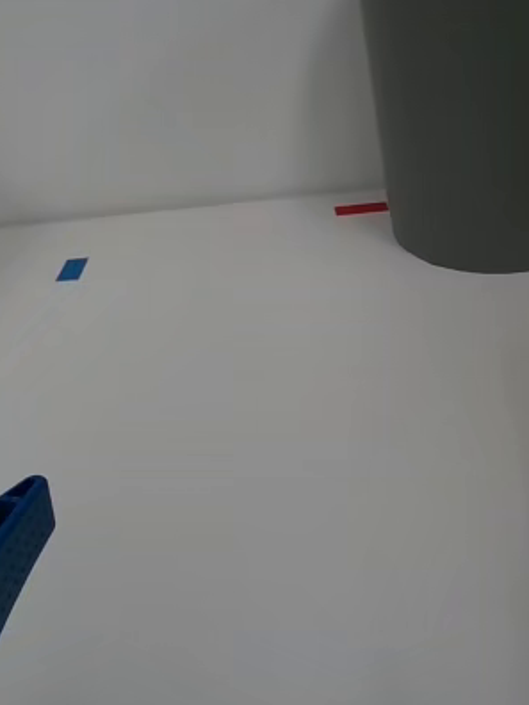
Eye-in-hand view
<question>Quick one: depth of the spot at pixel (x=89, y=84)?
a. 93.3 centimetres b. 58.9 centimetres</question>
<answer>b. 58.9 centimetres</answer>
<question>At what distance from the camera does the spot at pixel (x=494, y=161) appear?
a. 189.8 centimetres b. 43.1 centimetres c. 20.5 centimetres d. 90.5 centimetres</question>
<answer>b. 43.1 centimetres</answer>
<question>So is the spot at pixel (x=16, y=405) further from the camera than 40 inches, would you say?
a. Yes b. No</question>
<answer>b. No</answer>
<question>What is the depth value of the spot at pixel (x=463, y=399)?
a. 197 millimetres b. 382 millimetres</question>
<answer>b. 382 millimetres</answer>
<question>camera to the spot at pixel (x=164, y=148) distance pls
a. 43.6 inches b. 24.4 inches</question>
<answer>b. 24.4 inches</answer>
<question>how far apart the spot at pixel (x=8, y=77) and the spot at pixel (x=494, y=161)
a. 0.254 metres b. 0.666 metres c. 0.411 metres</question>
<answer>c. 0.411 metres</answer>
